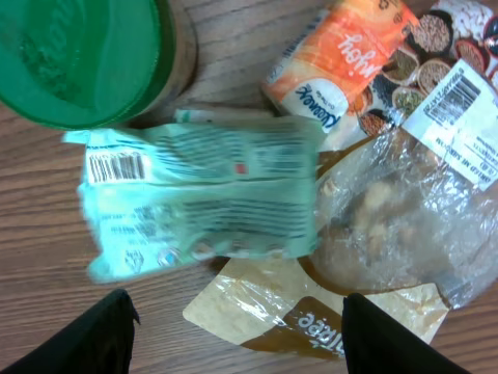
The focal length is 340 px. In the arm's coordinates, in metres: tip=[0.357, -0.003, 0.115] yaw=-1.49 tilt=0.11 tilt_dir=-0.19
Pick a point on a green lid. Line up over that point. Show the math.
Green lid: at (70, 57)
Spot straight below the gripper: (242, 221)
Gap right in the image: about -0.057 m
Gap up in the image: about 0.068 m
Image right, in the arm's axes = (cos(yaw), sin(yaw)) = (cos(-1.49), sin(-1.49)) = (0.081, -0.997)
Image up, in the arm's axes = (-sin(yaw), cos(yaw)) = (0.997, 0.081)
Move = gap right * image right + gap up * image up = -0.057 * (0.081, -0.997) + 0.068 * (0.997, 0.081) = (0.063, 0.062) m
New position = tip + move = (0.357, -0.003) + (0.063, 0.062) = (0.420, 0.059) m
Length of the move = sqrt(0.063^2 + 0.062^2) = 0.088 m
Lined up already (within 0.02 m)? 0.088 >= 0.02, so no
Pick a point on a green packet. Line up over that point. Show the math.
Green packet: at (197, 190)
Spot straight below the gripper: (242, 221)
Gap right in the image: about -0.020 m
Gap up in the image: about 0.014 m
Image right, in the arm's axes = (cos(yaw), sin(yaw)) = (cos(-1.49), sin(-1.49)) = (0.081, -0.997)
Image up, in the arm's axes = (-sin(yaw), cos(yaw)) = (0.997, 0.081)
Move = gap right * image right + gap up * image up = -0.020 * (0.081, -0.997) + 0.014 * (0.997, 0.081) = (0.012, 0.021) m
New position = tip + move = (0.357, -0.003) + (0.012, 0.021) = (0.369, 0.018) m
Length of the move = sqrt(0.012^2 + 0.021^2) = 0.024 m
Lined up already (within 0.02 m)? 0.024 >= 0.02, so no
